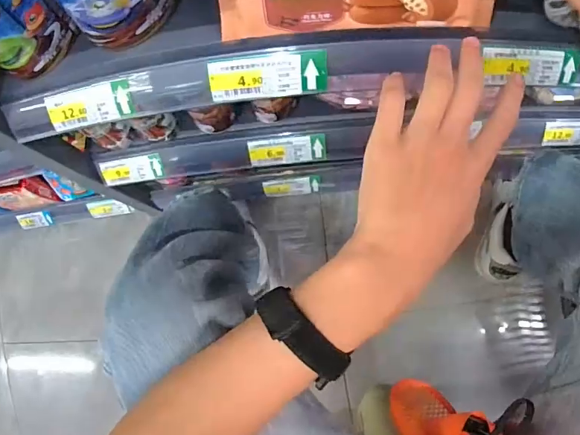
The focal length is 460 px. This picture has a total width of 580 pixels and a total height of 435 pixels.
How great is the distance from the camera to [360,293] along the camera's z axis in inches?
10.27

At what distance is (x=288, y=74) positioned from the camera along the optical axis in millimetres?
355

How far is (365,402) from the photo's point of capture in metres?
0.730

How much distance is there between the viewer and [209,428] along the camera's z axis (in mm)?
254

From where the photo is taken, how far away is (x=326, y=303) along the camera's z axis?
0.261 m

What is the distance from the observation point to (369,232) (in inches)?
10.53
